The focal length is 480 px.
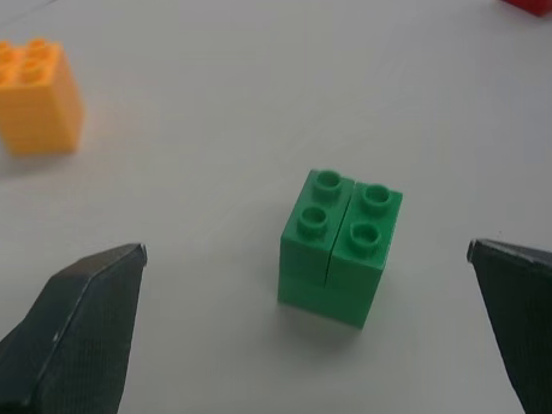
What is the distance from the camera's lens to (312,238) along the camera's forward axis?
14.0cm

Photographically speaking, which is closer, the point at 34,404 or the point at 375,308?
the point at 34,404

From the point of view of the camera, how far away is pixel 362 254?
136mm

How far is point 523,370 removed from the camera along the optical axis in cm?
8.2

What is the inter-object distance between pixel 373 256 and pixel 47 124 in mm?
147

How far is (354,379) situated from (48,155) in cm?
15.8

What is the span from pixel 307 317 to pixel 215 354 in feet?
0.105

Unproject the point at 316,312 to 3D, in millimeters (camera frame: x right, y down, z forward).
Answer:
(13, 35, 155)

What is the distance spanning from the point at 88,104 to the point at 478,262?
193 mm

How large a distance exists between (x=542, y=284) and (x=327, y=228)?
0.071 metres

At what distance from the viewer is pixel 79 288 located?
0.069 m

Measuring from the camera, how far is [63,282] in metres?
0.071

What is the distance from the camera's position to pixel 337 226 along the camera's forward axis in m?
0.143

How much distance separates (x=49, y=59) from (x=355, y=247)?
15.2 centimetres

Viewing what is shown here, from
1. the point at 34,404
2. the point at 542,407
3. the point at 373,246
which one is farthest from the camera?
the point at 373,246

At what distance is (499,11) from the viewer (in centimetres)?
28.5

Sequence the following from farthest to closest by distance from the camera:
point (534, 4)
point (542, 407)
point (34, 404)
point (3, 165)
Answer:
point (534, 4) → point (3, 165) → point (542, 407) → point (34, 404)

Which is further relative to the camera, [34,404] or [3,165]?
[3,165]

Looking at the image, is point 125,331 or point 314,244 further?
point 314,244

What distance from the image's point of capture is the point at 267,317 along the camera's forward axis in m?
0.153

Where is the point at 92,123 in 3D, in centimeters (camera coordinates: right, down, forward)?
(-8.5, -3.9, 21.8)

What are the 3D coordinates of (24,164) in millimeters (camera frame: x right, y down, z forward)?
(-109, -19, 202)

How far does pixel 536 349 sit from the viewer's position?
0.078 meters
